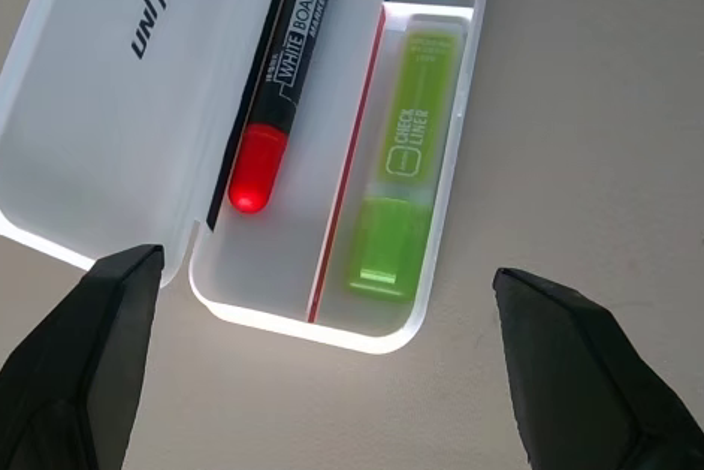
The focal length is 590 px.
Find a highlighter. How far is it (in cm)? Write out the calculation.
Pixel: (390, 237)
Edge pixels: (378, 154), (440, 167)
Apparent size = √((440 - 378)² + (167 - 154)²) = 63 px
Real size ≈ 2.3 cm
Distance = focal length · real size / apparent size = 590 · 2.3 / 63 = 21.5 cm
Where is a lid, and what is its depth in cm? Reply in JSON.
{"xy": [108, 121], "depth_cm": 19.1}
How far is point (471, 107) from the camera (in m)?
0.236
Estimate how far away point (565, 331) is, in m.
0.094
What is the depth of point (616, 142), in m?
0.218
